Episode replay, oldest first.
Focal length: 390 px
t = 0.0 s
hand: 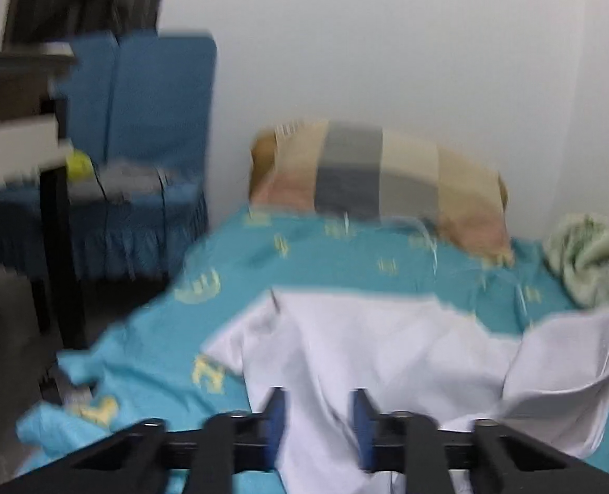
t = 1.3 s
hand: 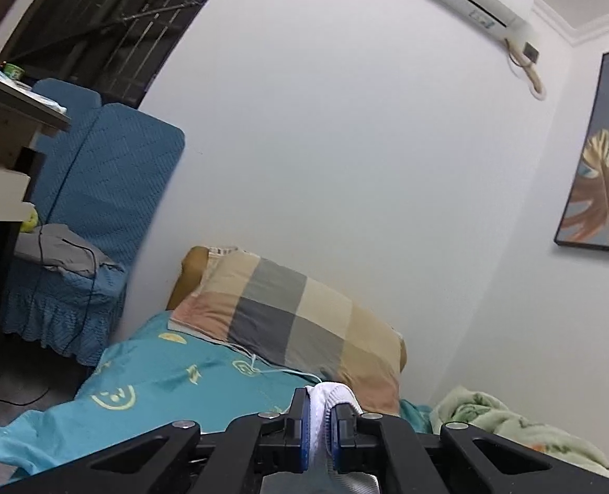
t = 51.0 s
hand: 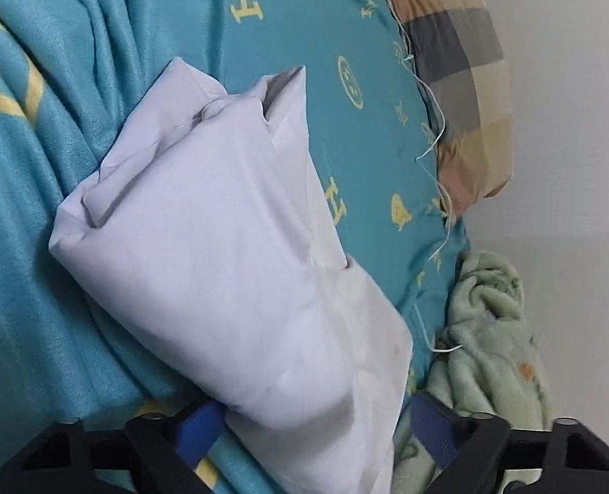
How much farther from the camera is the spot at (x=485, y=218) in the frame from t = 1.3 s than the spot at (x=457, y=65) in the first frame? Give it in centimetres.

33.4 cm

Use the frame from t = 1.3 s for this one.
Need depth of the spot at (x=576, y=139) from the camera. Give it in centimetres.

134.5 cm

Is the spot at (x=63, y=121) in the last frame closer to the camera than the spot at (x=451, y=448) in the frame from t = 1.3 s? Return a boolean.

false

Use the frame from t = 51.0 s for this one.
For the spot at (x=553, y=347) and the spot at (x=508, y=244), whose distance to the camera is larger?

the spot at (x=508, y=244)

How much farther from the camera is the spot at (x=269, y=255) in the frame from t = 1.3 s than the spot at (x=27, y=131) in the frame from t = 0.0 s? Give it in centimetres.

87.3 cm

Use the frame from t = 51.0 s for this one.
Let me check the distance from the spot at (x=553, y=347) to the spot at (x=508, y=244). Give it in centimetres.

55.1 cm

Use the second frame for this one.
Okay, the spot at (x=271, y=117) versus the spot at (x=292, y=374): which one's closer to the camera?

the spot at (x=292, y=374)

